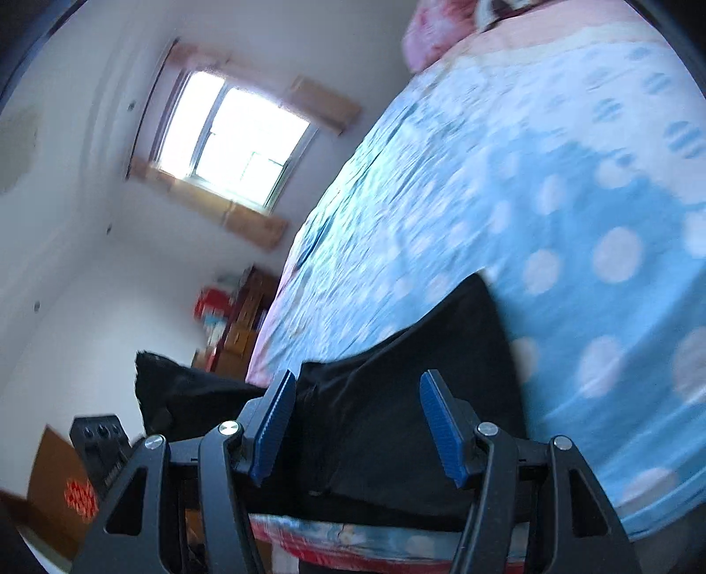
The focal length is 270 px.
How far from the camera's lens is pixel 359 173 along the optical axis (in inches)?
33.48

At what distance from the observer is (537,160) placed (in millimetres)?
160

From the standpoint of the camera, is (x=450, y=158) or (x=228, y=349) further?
(x=228, y=349)

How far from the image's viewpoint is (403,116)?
0.699 metres

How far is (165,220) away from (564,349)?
3147mm

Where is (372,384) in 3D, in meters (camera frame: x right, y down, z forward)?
(0.016, 0.074, 0.240)

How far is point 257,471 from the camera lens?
0.062 metres

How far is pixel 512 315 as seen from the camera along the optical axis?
0.153 meters

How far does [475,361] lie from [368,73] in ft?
7.658

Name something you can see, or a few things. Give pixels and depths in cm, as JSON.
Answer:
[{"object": "wooden cabinet", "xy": [234, 335], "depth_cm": 205.0}, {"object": "pants", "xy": [397, 398], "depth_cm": 21.0}]

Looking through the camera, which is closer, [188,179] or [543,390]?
[543,390]

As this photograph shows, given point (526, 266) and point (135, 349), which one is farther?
point (135, 349)

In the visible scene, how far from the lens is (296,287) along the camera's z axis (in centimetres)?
86.6

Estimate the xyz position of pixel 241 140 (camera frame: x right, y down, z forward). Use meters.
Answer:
(-1.054, -1.508, 2.010)

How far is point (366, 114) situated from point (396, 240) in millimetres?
2043

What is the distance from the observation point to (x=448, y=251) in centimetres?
24.8

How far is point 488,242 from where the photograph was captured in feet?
0.645

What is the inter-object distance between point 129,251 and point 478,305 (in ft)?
11.246
